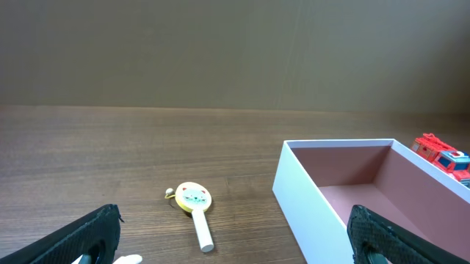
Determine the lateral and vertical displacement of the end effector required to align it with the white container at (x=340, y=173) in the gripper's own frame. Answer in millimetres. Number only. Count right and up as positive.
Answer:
[166, -153]
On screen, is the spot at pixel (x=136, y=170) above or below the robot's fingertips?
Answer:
above
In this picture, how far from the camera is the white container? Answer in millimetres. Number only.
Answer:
379
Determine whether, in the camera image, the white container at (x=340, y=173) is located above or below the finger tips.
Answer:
above
